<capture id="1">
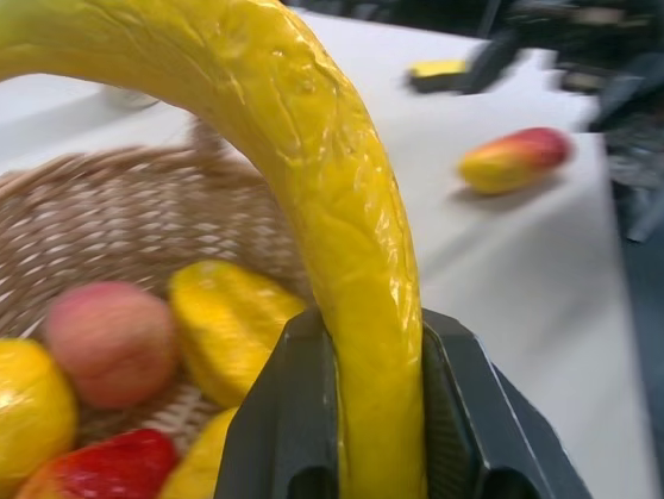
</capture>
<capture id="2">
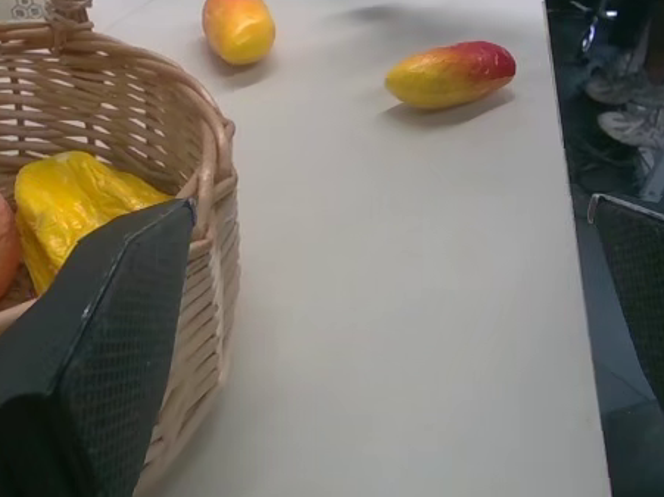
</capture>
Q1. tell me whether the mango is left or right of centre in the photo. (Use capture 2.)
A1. Right

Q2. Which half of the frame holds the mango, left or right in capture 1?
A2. Left

